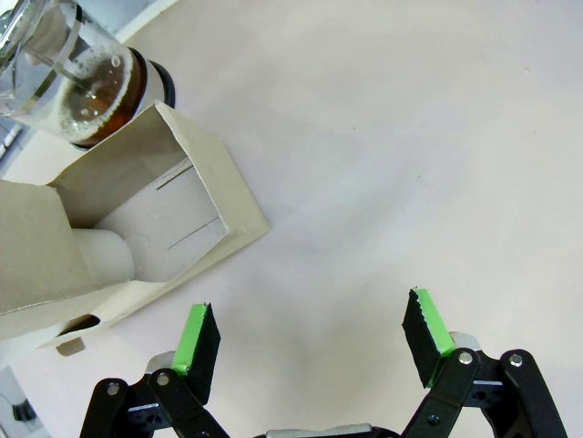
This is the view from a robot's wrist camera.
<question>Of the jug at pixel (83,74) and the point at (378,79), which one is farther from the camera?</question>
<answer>The point at (378,79) is further.</answer>
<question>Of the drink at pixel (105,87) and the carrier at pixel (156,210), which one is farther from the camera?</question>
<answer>The carrier is further.</answer>
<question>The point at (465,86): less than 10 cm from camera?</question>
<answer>no</answer>
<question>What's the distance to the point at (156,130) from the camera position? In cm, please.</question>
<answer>Approximately 19 cm.</answer>
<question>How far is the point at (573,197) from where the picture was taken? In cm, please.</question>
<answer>I'd say 21 cm.</answer>
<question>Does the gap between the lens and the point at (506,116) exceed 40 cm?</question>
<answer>no</answer>
